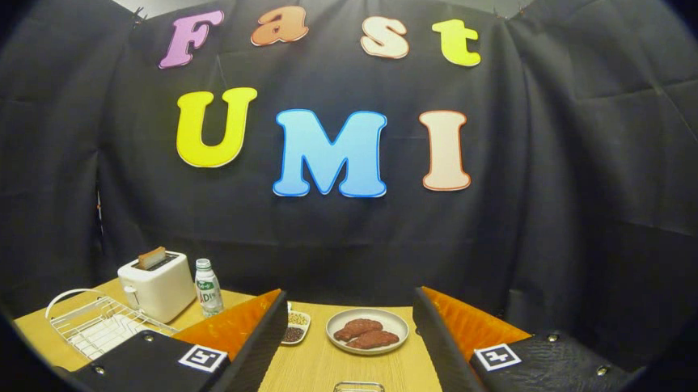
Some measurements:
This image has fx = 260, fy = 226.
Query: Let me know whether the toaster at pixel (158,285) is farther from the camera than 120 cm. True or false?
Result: false
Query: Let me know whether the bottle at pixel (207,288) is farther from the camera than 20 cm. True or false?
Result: true
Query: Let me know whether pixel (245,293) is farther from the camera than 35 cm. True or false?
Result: true
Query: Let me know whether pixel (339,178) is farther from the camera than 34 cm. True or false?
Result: true
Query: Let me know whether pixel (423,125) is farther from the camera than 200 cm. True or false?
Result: false
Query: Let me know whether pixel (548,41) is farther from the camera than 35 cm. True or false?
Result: true
